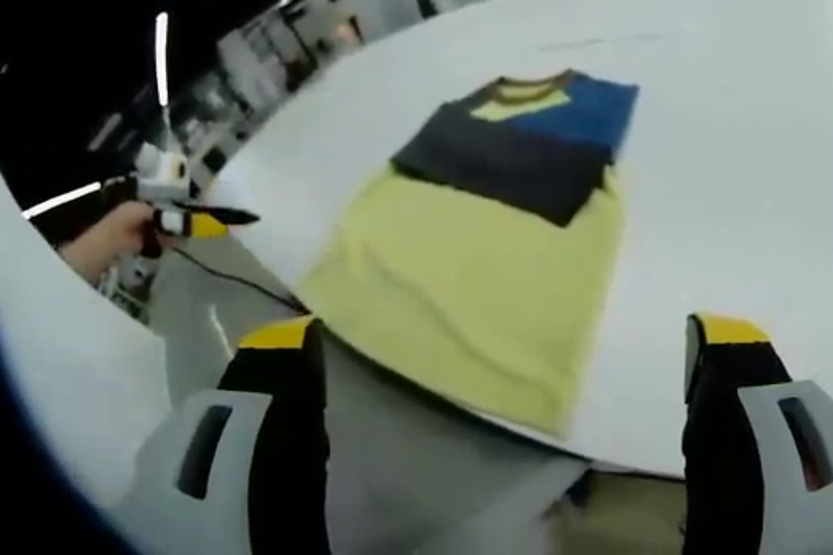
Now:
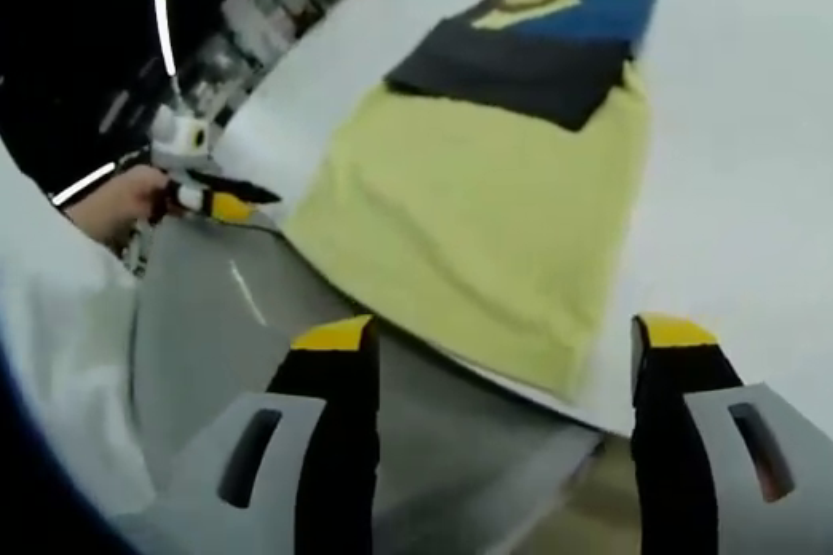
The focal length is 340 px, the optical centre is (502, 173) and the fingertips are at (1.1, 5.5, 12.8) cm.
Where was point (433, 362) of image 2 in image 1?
[437, 409]
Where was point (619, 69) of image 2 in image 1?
[601, 172]
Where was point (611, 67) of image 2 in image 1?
[594, 171]
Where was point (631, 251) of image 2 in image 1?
[607, 325]
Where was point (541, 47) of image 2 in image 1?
[534, 144]
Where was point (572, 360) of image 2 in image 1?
[562, 406]
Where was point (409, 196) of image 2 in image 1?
[420, 275]
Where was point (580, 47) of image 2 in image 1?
[568, 148]
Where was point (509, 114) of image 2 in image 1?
[506, 207]
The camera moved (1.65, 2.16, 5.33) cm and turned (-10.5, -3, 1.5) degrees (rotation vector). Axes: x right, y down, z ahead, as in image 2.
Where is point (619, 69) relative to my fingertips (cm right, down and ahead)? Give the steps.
In image 1: (601, 172)
Lens distortion: too large to triangulate
Depth ≈ 24.0 cm
Right of the camera ≈ 8.9 cm
Down from the camera ≈ -8.0 cm
From the fingertips = (right, down, depth) − fingertips = (8.9, -8.0, 24.0) − (1.1, 5.5, 12.8) = (7.8, -13.5, 11.2) cm
Between the fingers? no
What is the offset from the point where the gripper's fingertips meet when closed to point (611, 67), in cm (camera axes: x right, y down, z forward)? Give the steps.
In image 1: (594, 171)
Lens distortion: too large to triangulate
Depth ≈ 24.3 cm
Right of the camera ≈ 8.4 cm
Down from the camera ≈ -8.2 cm
From the fingertips = (right, down, depth) − fingertips = (8.4, -8.2, 24.3) − (1.1, 5.5, 12.8) = (7.3, -13.7, 11.5) cm
Between the fingers? no
